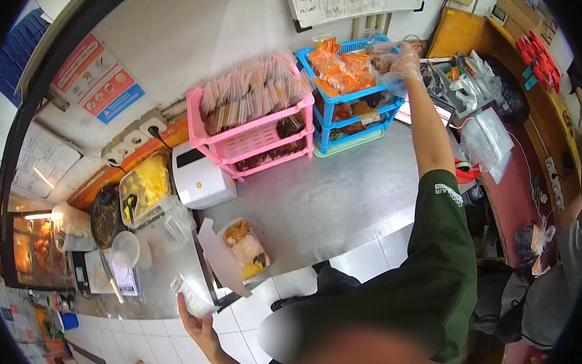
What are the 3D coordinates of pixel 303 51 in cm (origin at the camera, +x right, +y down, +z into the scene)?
(3.5, -34.9, 46.8)

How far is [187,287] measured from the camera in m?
0.348

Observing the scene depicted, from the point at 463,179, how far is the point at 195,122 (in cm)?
97.2

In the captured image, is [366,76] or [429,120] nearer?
[429,120]

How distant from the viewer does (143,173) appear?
63.9 centimetres

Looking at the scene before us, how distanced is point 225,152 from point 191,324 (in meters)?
0.505

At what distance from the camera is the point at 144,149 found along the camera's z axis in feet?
2.291

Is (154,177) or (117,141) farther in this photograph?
(154,177)

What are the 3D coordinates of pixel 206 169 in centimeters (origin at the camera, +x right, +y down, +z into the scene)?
(-26.4, -4.0, 60.5)

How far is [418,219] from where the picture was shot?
0.263 metres

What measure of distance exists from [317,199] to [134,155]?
2.660ft

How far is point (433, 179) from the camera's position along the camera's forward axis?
0.266 metres

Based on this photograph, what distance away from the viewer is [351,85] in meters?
0.451

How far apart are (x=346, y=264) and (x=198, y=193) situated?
2171 millimetres

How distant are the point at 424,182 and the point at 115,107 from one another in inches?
32.13

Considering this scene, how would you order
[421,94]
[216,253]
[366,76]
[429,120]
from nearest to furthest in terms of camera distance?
1. [429,120]
2. [421,94]
3. [366,76]
4. [216,253]

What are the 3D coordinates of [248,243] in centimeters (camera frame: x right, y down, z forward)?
(-13.9, 20.4, 64.4)

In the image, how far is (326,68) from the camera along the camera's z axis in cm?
44.8

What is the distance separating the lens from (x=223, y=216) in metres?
0.729

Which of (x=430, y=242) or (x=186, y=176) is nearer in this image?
(x=430, y=242)

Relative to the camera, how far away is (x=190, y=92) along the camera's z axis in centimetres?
48.3

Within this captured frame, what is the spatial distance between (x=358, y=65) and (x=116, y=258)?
1157 millimetres

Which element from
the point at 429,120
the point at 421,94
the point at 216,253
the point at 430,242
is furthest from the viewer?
the point at 216,253
